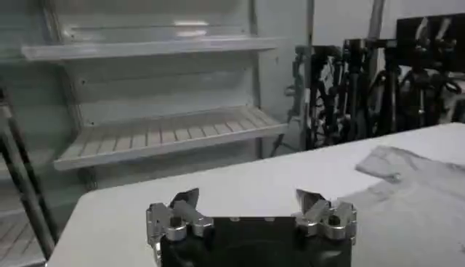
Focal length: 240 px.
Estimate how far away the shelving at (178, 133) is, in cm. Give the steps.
Physical span ≈ 87.8 cm
Edge pixels: (66, 150), (273, 119)
Span in the image = √((273 - 66)² + (150 - 119)²) = 209 px
Depth = focal length × physical span / span in the image = 240 × 87.8 / 209 = 100.8 cm
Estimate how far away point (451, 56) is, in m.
1.557
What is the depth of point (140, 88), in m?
1.172
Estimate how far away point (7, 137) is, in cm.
66.3
